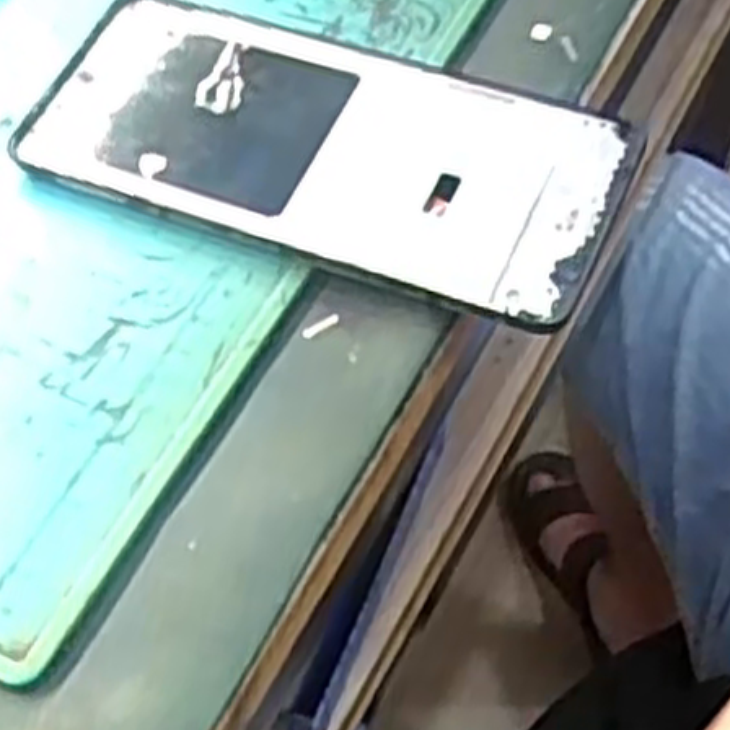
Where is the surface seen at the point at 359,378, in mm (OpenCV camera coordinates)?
(-2, 4, 306)

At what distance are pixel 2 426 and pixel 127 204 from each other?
2.80 inches

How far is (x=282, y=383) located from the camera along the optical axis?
0.303 meters

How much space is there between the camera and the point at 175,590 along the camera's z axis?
27.0cm

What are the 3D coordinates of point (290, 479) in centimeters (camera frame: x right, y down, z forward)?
(-1.8, 2.8, 28.8)

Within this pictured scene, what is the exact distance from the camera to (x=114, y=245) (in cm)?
32.8

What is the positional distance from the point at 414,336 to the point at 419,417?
20 millimetres

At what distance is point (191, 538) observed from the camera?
278 millimetres

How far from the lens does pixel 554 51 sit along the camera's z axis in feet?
1.211

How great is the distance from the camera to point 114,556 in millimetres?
274

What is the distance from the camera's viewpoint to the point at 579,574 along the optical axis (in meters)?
1.079

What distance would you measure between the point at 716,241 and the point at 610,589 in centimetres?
39.8

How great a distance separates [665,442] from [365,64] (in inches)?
13.10

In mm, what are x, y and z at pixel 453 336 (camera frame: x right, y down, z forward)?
(22, -6, 311)

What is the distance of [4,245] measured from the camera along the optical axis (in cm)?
33.0

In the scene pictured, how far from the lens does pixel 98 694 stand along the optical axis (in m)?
0.256

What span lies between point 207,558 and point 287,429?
39 mm
